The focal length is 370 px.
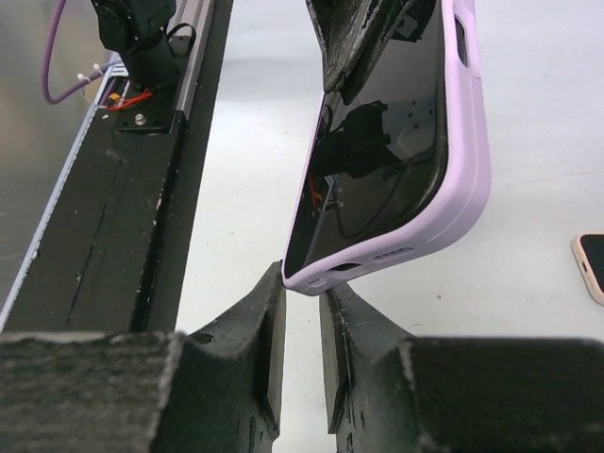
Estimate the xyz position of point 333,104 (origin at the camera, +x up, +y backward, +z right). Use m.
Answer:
(0.048, -0.142, 0.010)

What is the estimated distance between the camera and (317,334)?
0.330 metres

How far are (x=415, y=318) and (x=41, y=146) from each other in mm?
491

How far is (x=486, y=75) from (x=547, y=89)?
0.080 metres

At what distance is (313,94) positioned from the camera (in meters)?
0.496

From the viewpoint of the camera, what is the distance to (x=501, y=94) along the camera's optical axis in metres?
0.487

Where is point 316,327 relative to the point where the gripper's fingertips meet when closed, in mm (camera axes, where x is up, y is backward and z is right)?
(-72, -184, 11)

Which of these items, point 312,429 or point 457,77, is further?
point 312,429

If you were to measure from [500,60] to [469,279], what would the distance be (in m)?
0.359

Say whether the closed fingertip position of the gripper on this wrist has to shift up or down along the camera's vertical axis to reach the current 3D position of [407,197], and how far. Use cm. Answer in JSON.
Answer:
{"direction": "up", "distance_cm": 2.3}

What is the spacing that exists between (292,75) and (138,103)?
0.211 m

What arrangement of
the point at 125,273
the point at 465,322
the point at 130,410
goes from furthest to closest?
the point at 125,273, the point at 465,322, the point at 130,410

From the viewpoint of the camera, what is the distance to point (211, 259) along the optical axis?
373 mm

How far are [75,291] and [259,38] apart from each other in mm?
444

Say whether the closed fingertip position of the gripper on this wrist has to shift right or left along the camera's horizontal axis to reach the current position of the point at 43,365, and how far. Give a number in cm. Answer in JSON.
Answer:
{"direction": "left", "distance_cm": 2.2}

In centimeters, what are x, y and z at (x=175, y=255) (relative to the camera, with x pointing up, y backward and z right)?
(-2.7, -38.2, -13.6)

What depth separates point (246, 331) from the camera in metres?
0.081

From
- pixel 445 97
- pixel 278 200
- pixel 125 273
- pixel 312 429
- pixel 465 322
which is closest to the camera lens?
pixel 445 97

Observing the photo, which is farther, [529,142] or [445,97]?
[529,142]

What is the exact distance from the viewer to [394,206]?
7.9 cm

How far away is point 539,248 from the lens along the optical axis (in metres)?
0.366

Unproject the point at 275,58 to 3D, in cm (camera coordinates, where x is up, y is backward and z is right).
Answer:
(25.3, -54.3, -4.6)

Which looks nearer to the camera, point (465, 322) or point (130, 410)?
point (130, 410)

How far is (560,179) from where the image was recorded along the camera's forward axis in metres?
0.410

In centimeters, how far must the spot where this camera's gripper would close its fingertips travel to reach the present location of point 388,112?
7.4

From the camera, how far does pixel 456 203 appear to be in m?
0.068

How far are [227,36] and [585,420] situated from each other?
651 mm
